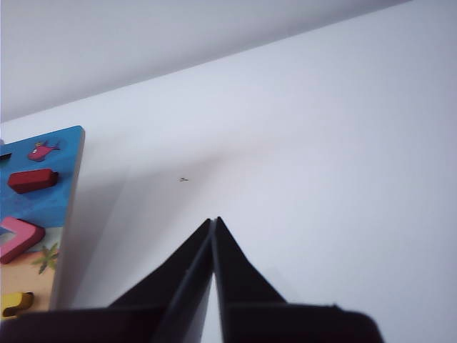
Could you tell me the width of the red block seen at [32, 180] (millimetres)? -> 16 millimetres or so.
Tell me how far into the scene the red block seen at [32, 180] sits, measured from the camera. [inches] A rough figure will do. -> I'd estimate 10 inches.
